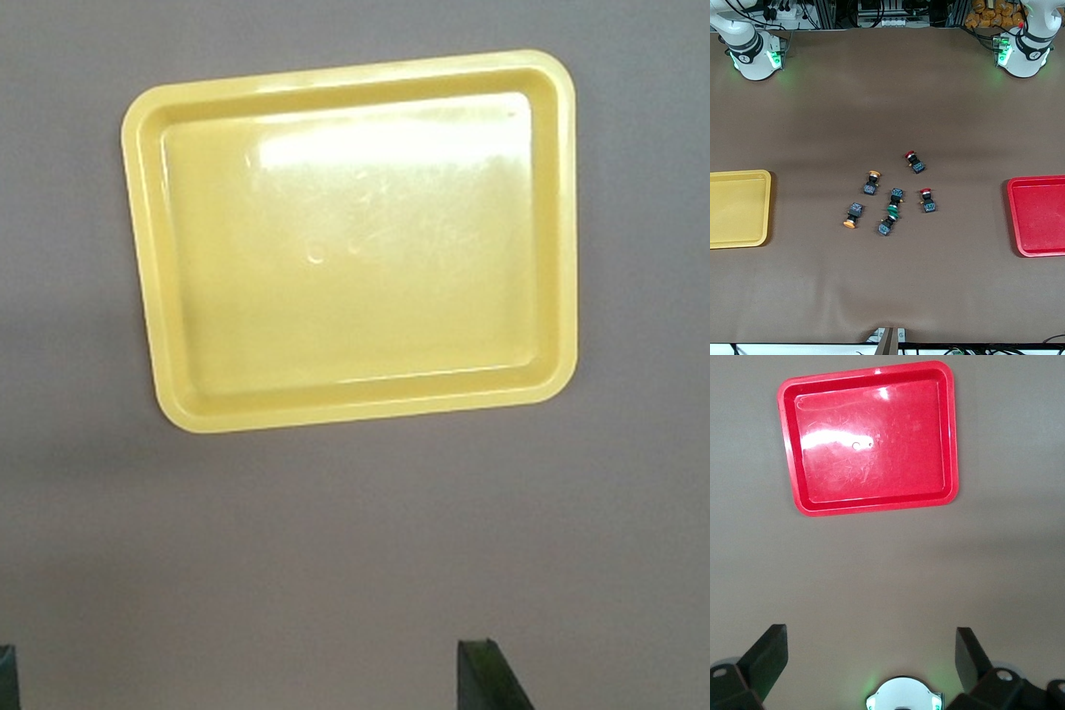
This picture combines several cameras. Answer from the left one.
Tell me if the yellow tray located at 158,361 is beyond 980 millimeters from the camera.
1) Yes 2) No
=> 2
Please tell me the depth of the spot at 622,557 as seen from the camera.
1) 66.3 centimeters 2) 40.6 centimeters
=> 1
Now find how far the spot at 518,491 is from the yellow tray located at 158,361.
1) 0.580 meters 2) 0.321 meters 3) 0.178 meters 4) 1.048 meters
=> 2
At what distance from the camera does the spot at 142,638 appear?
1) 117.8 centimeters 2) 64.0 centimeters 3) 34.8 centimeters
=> 2
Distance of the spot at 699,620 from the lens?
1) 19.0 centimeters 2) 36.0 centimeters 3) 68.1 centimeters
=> 3
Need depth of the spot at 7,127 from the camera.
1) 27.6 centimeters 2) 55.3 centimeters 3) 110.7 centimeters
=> 2
